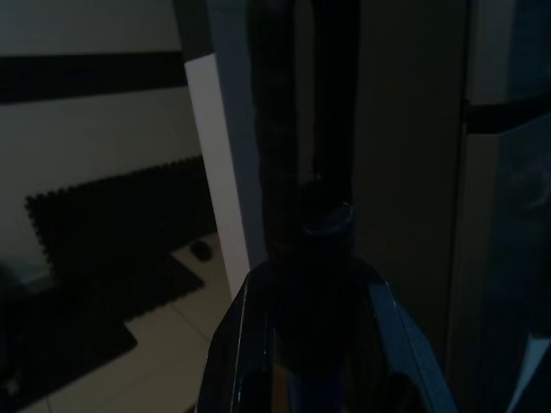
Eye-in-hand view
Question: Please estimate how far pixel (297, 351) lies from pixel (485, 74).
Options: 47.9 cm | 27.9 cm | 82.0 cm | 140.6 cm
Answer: 47.9 cm

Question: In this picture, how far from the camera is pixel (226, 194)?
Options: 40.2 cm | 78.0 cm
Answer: 78.0 cm

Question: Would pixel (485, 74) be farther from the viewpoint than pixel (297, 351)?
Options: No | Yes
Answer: Yes

